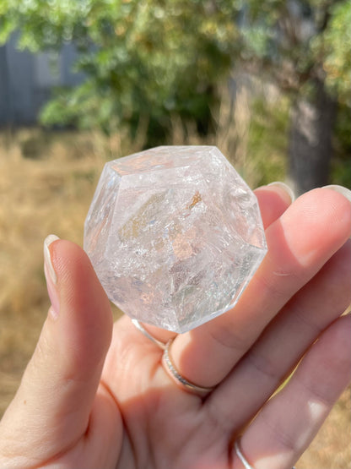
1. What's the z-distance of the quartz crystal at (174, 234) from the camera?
18.5cm
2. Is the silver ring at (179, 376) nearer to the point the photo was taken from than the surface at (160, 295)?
No
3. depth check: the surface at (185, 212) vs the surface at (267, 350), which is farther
The surface at (267, 350)
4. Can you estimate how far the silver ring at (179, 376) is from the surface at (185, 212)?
6.0cm
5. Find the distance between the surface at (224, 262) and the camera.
18.8cm
